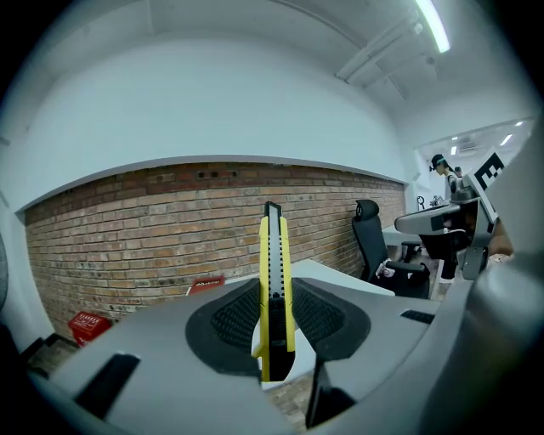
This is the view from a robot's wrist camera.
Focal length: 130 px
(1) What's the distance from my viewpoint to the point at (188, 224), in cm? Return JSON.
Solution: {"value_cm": 61.0}
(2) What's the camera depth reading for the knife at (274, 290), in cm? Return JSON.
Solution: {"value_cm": 10.2}
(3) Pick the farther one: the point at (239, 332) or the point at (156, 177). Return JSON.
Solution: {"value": "point at (156, 177)"}
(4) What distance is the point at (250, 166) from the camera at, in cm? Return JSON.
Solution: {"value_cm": 74.3}
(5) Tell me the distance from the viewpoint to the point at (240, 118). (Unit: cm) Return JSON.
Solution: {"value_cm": 57.6}
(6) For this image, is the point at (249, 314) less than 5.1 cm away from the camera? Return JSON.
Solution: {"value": false}
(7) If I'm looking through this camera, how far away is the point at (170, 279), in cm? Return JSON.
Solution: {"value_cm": 55.2}
